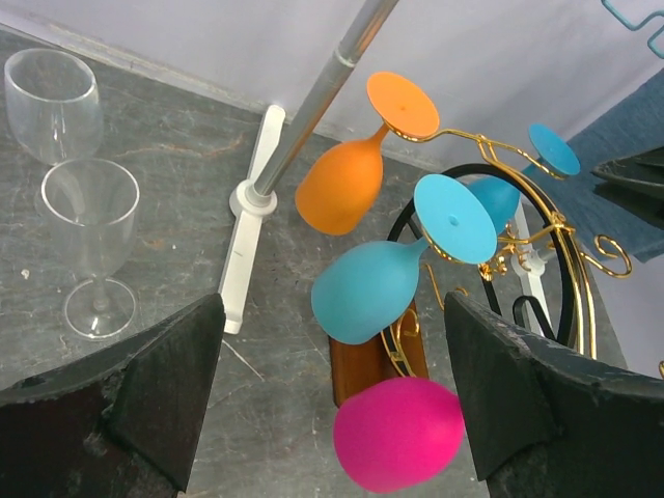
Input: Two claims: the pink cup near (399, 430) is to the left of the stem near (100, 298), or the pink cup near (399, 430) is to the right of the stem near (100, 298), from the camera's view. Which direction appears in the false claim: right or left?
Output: left
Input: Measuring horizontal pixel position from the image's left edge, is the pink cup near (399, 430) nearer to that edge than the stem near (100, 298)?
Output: no
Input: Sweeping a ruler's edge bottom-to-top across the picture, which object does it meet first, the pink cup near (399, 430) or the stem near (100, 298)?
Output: the pink cup
